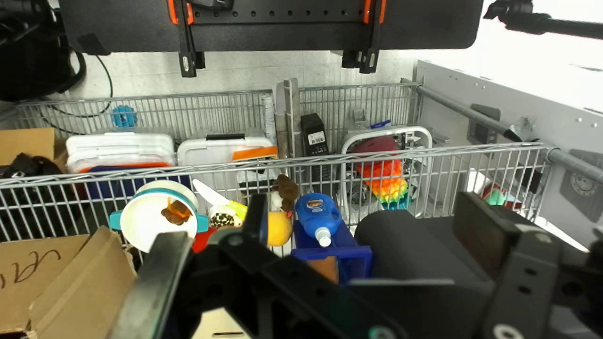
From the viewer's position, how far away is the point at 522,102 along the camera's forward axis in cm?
75.5

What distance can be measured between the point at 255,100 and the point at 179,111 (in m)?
0.271

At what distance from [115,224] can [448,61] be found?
1.070 metres

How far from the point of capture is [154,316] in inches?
3.22

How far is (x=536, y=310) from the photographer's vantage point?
7.7cm

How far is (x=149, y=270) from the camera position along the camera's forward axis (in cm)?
9.8

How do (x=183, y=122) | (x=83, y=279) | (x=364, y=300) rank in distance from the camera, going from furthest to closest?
(x=183, y=122) > (x=83, y=279) > (x=364, y=300)

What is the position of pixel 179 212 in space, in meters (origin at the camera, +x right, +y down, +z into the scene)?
(-0.215, 0.076, 0.611)

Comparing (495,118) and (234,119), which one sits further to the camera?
(234,119)

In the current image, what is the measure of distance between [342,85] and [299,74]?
0.171 m

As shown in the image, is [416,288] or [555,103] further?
[555,103]

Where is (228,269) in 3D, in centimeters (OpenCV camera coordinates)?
(-2.3, 3.2, 11.0)

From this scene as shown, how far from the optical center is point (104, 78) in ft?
3.928

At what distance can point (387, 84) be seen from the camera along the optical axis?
4.065ft

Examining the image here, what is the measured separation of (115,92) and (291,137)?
648 millimetres

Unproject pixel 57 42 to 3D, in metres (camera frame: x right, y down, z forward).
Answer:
(-0.763, -0.398, 1.085)

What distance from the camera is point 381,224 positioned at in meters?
0.648

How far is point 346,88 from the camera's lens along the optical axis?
4.000 feet

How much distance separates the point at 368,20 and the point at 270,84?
0.812 m

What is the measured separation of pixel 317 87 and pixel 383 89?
25.3 centimetres

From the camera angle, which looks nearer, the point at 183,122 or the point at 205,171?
the point at 205,171

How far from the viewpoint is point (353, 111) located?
48.05 inches

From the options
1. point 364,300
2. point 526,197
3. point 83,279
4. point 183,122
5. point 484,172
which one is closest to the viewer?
point 364,300
